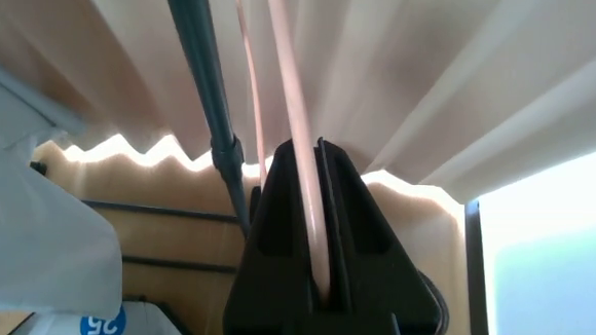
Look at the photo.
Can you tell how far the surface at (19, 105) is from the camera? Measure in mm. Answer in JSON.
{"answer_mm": 588}

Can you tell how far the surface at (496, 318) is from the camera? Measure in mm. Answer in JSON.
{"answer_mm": 938}

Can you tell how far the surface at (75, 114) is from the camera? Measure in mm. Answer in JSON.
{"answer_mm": 730}

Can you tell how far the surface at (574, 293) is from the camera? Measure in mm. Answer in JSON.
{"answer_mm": 749}

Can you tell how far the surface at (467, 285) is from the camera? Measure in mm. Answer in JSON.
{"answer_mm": 1086}

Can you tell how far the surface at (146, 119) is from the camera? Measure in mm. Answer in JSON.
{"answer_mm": 880}

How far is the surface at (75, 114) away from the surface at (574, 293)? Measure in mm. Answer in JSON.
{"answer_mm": 1175}

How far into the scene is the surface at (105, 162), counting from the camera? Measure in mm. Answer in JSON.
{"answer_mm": 1011}

